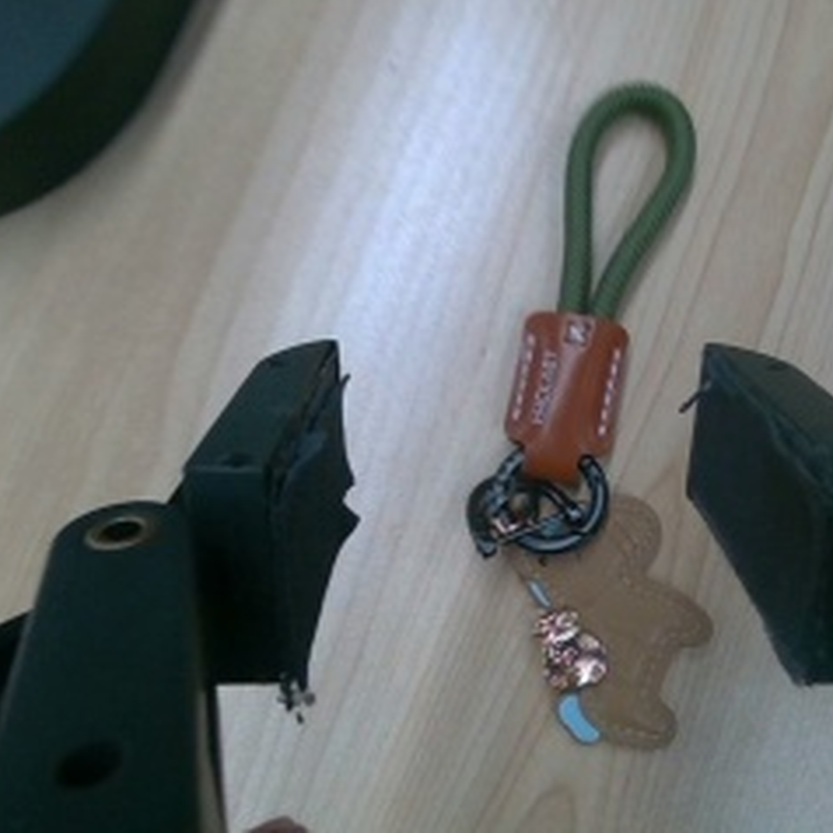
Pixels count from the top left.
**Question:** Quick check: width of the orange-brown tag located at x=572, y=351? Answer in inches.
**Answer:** 1.0in

